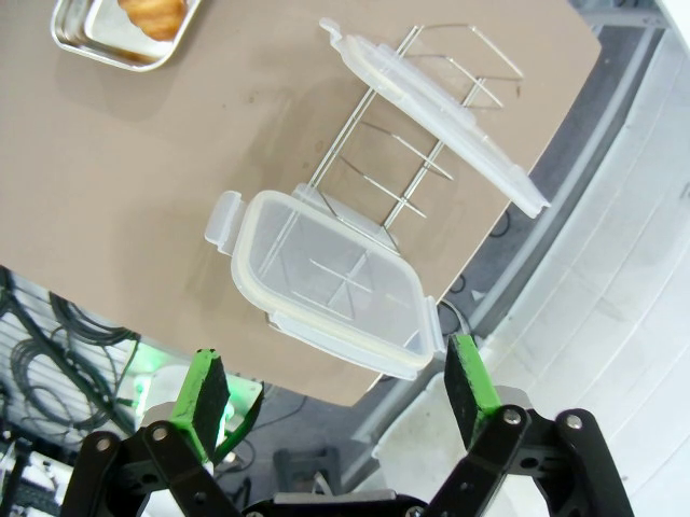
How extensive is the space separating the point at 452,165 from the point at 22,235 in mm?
496

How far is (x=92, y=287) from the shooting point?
37.4cm

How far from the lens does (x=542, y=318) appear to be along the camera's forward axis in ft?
4.942

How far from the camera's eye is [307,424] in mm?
1704

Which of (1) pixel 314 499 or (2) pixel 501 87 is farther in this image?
(2) pixel 501 87

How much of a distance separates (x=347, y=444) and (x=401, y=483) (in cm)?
33.9

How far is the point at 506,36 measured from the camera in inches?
13.68

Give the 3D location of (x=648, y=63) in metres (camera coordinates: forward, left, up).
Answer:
(1.275, -1.404, 0.951)

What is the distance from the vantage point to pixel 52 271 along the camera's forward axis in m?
0.363

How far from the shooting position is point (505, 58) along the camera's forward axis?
1.176ft

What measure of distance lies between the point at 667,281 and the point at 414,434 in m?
1.243

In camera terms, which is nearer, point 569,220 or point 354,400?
point 354,400

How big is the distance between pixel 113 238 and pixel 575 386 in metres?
1.493

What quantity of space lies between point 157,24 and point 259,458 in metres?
1.924

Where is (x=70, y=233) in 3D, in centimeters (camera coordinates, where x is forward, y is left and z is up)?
(34.7, 30.0, 3.4)

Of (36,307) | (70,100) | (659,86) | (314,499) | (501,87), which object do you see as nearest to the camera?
(314,499)

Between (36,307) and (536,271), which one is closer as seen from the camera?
(36,307)

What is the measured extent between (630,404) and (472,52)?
128.0 cm

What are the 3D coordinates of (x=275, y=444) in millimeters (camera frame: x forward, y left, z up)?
(1734, 357, -864)

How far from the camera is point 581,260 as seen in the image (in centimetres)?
142.2

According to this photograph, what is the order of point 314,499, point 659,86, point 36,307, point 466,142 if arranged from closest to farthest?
point 314,499
point 466,142
point 36,307
point 659,86

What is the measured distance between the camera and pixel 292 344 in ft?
1.486

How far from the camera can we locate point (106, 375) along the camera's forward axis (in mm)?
600
